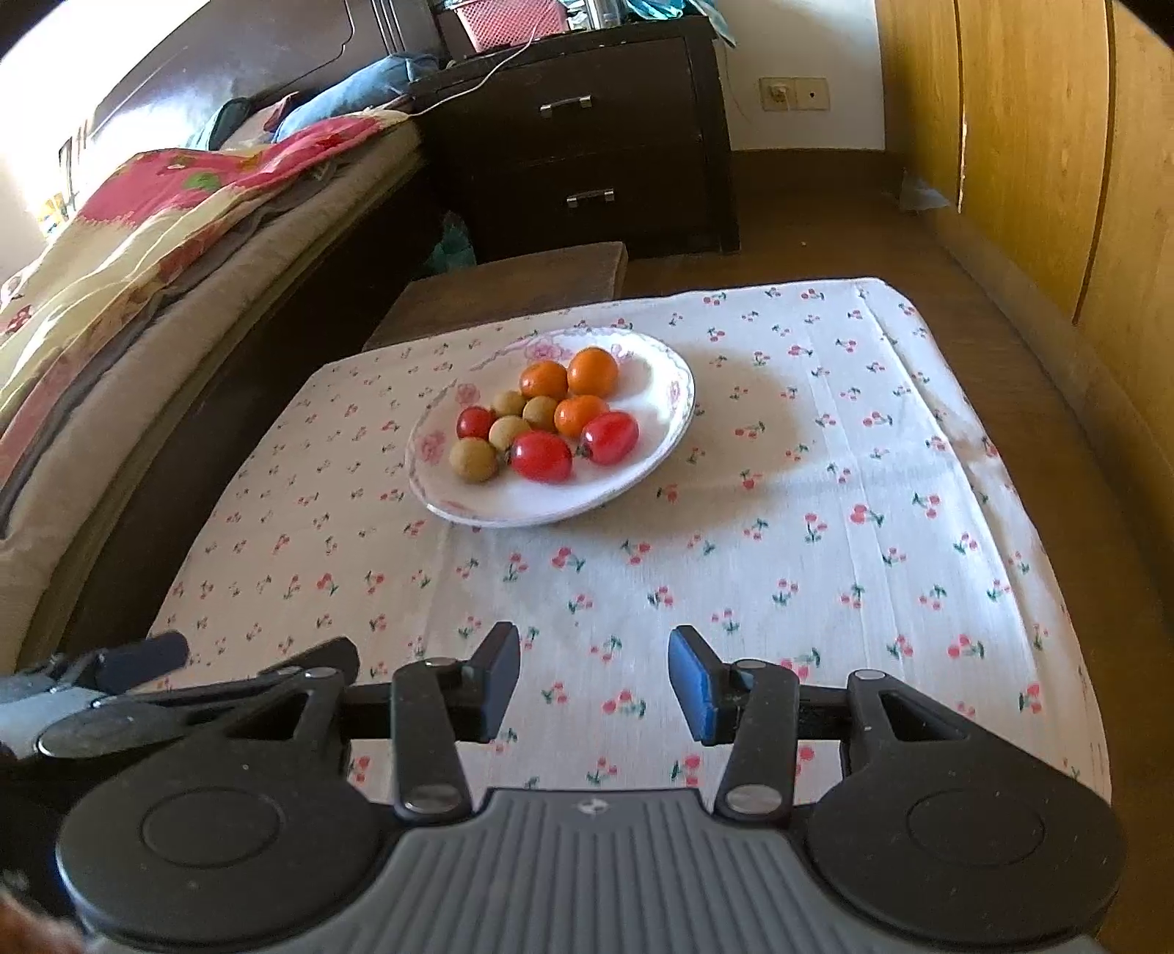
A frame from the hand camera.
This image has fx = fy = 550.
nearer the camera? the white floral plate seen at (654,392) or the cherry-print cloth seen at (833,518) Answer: It looks like the cherry-print cloth is nearer.
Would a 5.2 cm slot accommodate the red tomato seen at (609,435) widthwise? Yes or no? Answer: yes
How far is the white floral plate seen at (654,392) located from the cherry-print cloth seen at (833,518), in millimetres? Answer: They're about 139 mm apart.
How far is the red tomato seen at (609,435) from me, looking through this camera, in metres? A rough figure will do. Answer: Maybe 0.30 m.
